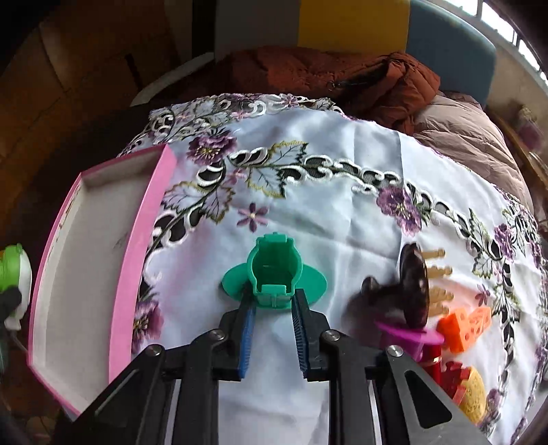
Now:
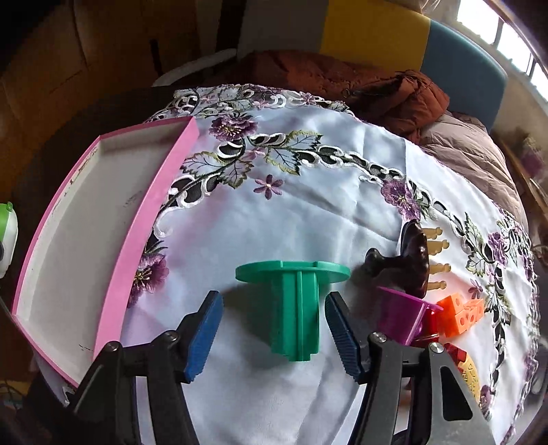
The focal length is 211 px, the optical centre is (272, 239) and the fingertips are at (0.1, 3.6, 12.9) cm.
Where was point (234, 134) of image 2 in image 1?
[213, 155]
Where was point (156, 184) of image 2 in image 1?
[139, 225]
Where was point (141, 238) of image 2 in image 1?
[133, 283]
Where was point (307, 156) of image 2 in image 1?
[292, 172]
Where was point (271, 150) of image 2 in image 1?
[253, 171]
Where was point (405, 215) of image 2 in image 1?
[404, 226]
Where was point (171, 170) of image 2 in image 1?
[152, 208]
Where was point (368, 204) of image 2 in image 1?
[363, 220]
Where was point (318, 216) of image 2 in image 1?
[308, 245]
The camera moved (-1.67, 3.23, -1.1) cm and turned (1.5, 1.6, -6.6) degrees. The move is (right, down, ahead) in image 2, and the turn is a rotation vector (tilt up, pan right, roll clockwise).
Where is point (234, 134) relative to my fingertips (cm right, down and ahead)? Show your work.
Match in image 1: (213, 155)
Lens distortion: too large to triangulate
Estimated depth ≈ 23.9 cm
Right of the camera ≈ -4.8 cm
Down from the camera ≈ -13.3 cm
Offset = (right, down, depth) - fingertips = (-4.8, -13.3, 23.9) - (0.1, 3.6, 12.9) = (-4.9, -16.9, 11.0) cm
Would the fingertips close on that exact spot? no
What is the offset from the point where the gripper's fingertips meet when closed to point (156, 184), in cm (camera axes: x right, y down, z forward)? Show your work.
Match in image 1: (139, 225)
Lens distortion: too large to triangulate
Estimated depth ≈ 16.2 cm
Right of the camera ≈ -10.3 cm
Down from the camera ≈ -4.9 cm
Offset = (right, down, depth) - fingertips = (-10.3, -4.9, 16.2) - (0.1, 3.6, 12.9) = (-10.4, -8.5, 3.3) cm
Would the fingertips close on that exact spot? no
